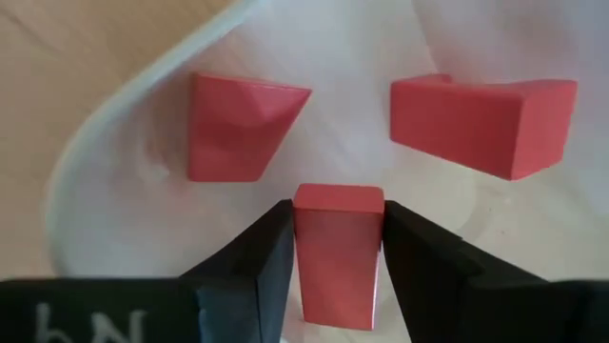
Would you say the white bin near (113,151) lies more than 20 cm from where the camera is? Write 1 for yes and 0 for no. 0
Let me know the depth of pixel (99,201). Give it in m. 0.108 m.
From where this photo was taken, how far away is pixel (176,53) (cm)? 10.5 cm.
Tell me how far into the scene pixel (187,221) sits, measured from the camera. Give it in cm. 12.5 cm.
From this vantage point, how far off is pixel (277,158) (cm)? 13.2 cm.
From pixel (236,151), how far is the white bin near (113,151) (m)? 0.042 m.
